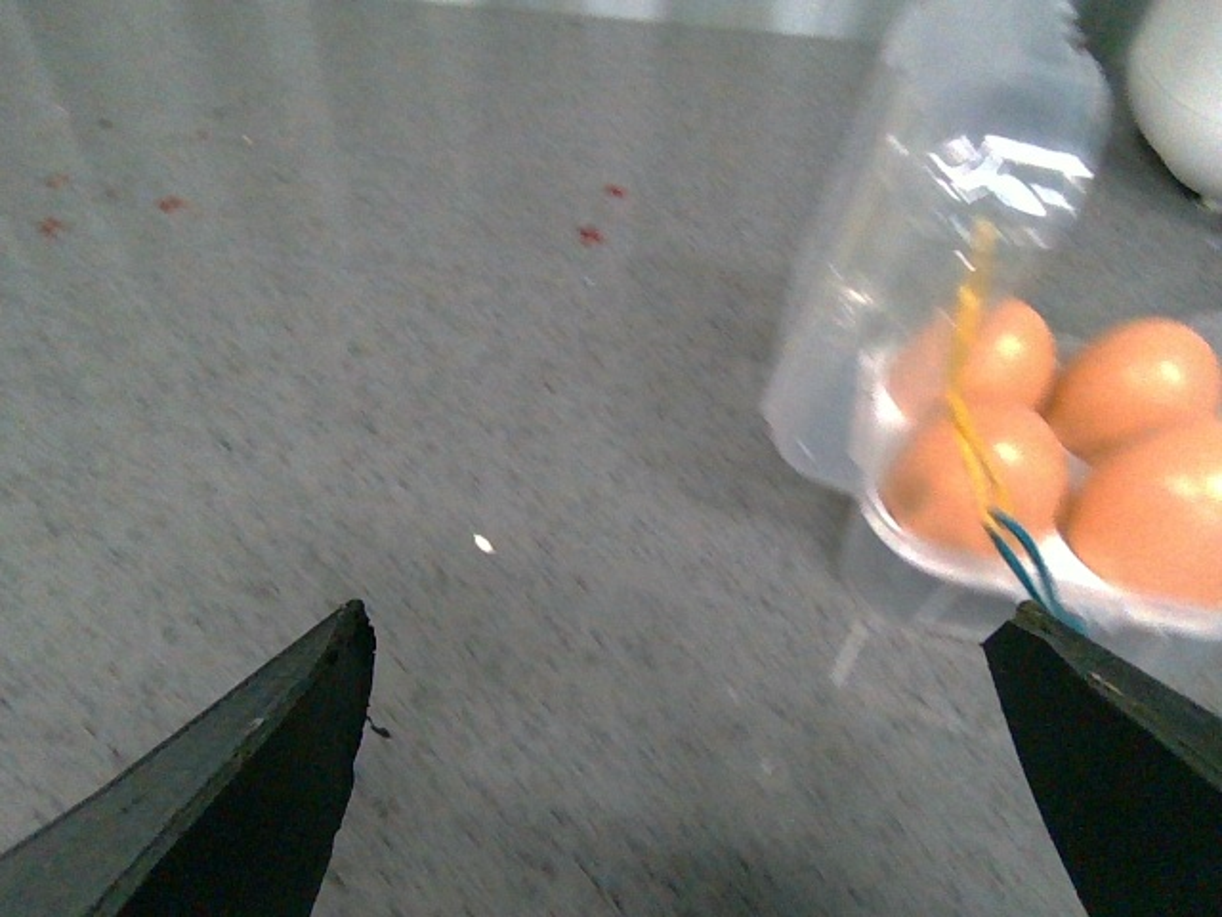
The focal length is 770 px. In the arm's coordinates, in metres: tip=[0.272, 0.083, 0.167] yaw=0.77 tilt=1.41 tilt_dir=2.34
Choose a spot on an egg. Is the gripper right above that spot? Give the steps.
Egg: at (1142, 526)
Where the gripper would land: (656, 911)
Offset right in the image ≈ 0.115 m
Offset up in the image ≈ 0.063 m
Image right, in the arm's axes = (cos(yaw), sin(yaw)) = (cos(0.77), sin(0.77)) = (0.718, 0.696)
Image up, in the arm's axes = (-sin(yaw), cos(yaw)) = (-0.696, 0.718)
Move = offset right * image right + offset up * image up = 0.115 * (0.718, 0.696) + 0.063 * (-0.696, 0.718) = (0.039, 0.125) m
New position = tip + move = (0.272, 0.083) + (0.039, 0.125) = (0.311, 0.208) m
Length of the move = sqrt(0.039^2 + 0.125^2) = 0.131 m
Lined up (within 0.02 m)? 0.131 >= 0.02, so no
